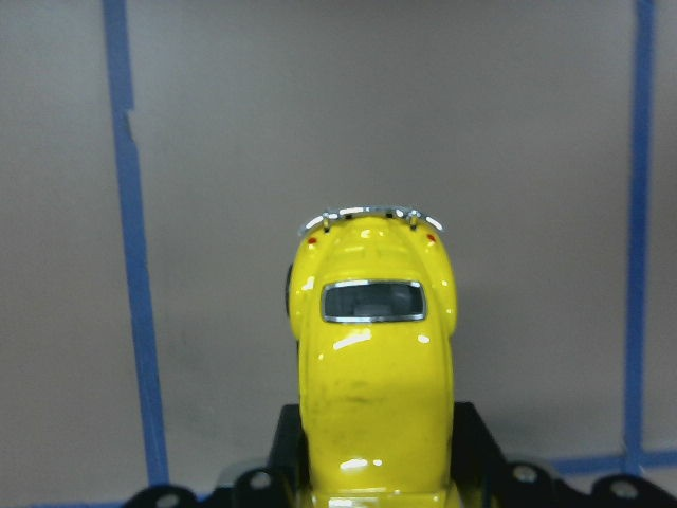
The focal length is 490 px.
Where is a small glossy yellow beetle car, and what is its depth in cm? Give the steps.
Location: (372, 290)
Edge pixels: (298, 358), (450, 355)
Apparent size = sqrt((450 - 298)**2 + (358 - 355)**2) = 152 px
Physical size ~ 4.7 cm
Depth = focal length * physical size / apparent size = 490 * 4.7 / 152 = 15.2 cm
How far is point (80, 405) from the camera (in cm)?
27.3
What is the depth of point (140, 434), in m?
0.277
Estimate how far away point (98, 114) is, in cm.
25.8
